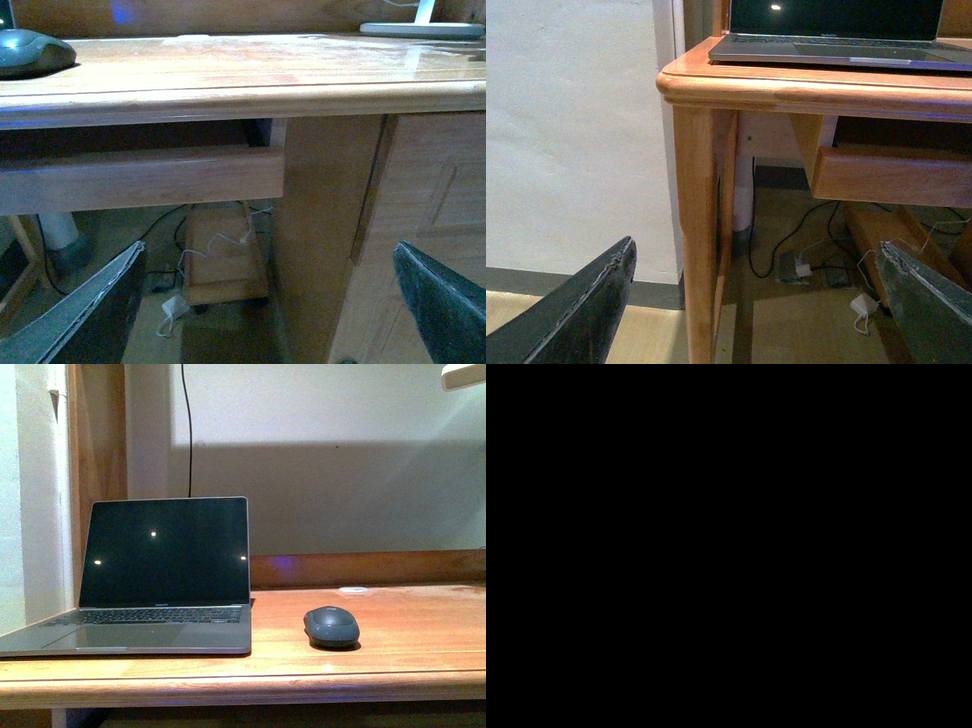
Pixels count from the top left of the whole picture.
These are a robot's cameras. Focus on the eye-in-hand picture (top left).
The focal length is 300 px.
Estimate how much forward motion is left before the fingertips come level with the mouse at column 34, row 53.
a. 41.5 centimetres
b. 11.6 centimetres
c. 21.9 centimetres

c

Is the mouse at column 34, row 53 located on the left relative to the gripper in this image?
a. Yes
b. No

a

